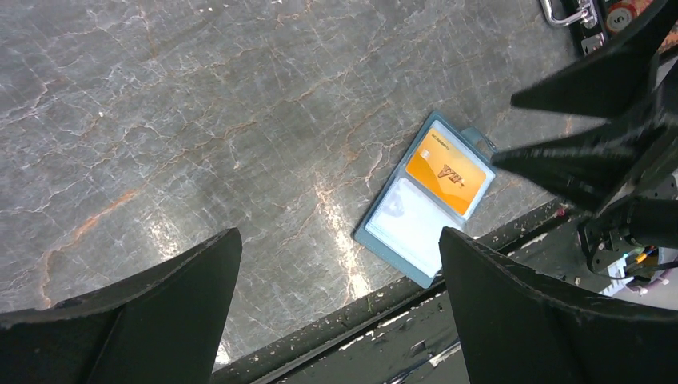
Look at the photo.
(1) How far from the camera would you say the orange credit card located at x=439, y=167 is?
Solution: Approximately 35.6cm.
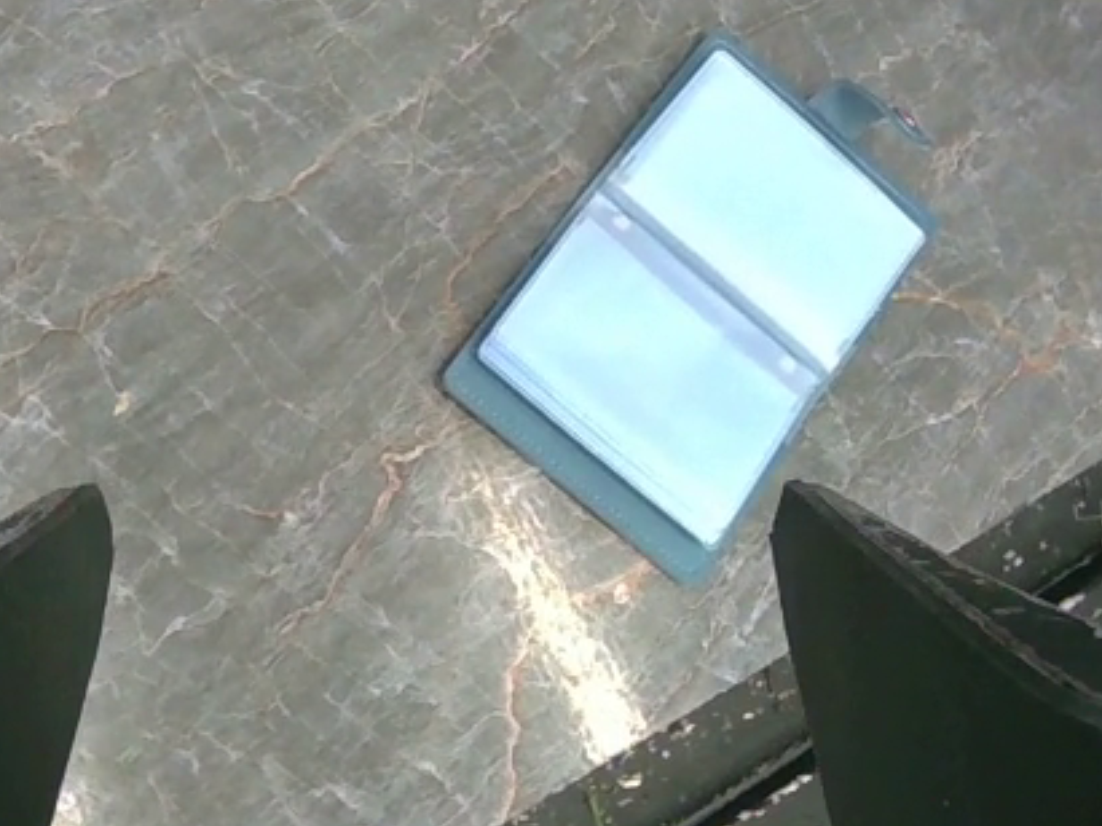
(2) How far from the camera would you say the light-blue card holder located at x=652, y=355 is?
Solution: Approximately 36.6cm.
